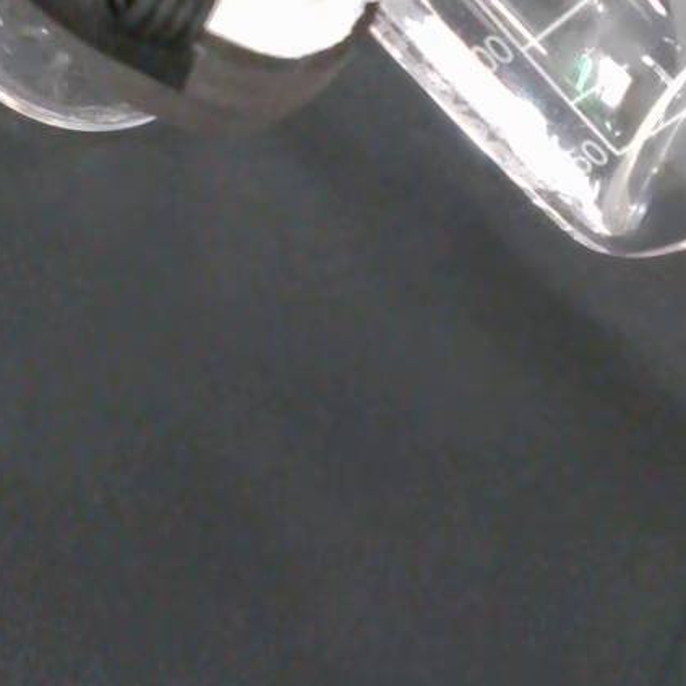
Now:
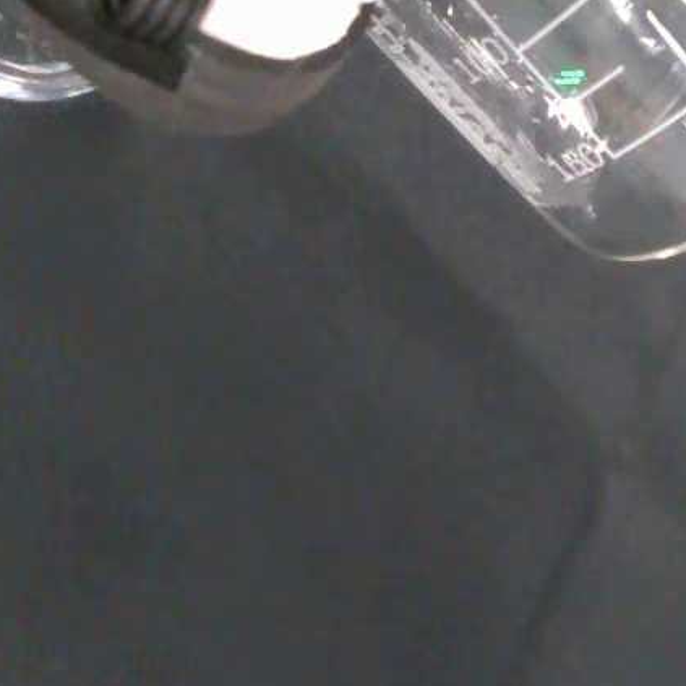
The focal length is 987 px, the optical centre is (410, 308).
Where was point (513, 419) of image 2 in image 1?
[630, 434]
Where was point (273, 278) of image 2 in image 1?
[351, 292]
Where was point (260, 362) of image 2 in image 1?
[343, 380]
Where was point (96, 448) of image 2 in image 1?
[174, 475]
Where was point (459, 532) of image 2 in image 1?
[579, 561]
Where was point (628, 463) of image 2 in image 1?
out of view
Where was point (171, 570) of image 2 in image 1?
[260, 604]
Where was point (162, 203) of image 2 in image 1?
[231, 221]
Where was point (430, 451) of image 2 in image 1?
[538, 472]
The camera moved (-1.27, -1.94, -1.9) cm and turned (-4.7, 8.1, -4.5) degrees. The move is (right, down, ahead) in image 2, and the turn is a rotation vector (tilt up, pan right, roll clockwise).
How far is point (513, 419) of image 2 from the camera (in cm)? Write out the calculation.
Same point in image 1: (630, 434)
Lens distortion: small
Without the rotation = (630, 434) rotated by (4.7, -8.1, 4.5) degrees = (479, 362)
Shift in y = 362 − 419 = -57 px
Pixels from centre = 362 − 308 = 54 px
Depth = (focal length × move down − pixels from centre × move ahead) ÷ shift = (987 × (-1.94) − 54 × (-1.9)) ÷ (-57) = (-1914.78 − (-102.6)) ÷ (-57) = -1812.18 ÷ (-57) = 31.8 cm
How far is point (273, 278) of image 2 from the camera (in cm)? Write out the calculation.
Same point in image 1: (351, 292)
Lens distortion: small
Without the rotation = (351, 292) rotated by (4.7, -8.1, 4.5) degrees = (213, 199)
Shift in y = 199 − 278 = -79 px
Pixels from centre = 199 − 308 = -109 px
Depth = (focal length × move down − pixels from centre × move ahead) ÷ shift = (987 × (-1.94) − (-109) × (-1.9)) ÷ (-79) = (-1914.78 − 207.1) ÷ (-79) = -2121.88 ÷ (-79) = 26.9 cm
